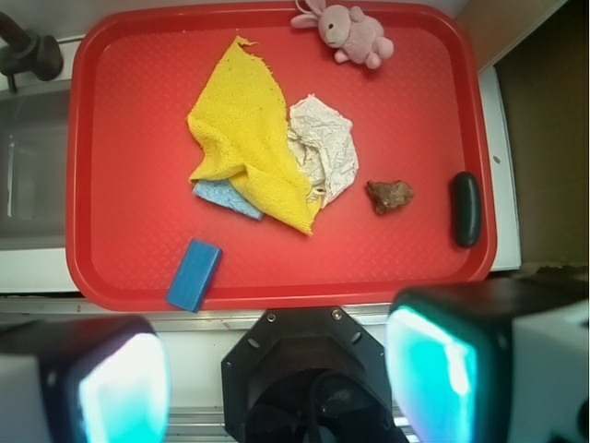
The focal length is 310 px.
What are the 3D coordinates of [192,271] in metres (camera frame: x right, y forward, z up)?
(-0.081, 0.279, -0.042)

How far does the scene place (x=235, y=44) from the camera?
0.306m

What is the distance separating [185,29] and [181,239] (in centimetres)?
22.4

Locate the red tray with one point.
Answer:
(129,268)

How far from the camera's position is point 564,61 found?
9.39 inches

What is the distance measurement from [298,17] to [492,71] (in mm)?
230

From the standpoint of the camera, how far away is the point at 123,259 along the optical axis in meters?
0.292

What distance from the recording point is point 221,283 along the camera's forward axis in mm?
293

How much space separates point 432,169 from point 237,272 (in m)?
0.226

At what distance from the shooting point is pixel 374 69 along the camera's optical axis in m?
0.317

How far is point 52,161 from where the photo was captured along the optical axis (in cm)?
30.7

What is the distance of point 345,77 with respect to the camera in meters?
0.315

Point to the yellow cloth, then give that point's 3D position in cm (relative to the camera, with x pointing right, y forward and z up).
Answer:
(247, 138), at (-3.2, 29.2, 8.4)

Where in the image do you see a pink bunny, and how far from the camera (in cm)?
(350, 32), 29.6 cm

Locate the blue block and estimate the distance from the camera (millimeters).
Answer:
(194, 275), 278 millimeters

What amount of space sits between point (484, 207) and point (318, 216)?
0.167 metres

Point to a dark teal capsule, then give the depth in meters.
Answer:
[466, 209], 0.290 meters

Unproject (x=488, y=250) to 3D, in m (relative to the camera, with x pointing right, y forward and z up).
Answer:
(0.205, 0.290, -0.024)

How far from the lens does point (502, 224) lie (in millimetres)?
316

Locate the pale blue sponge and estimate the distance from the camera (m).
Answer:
[221, 197], 0.294 m
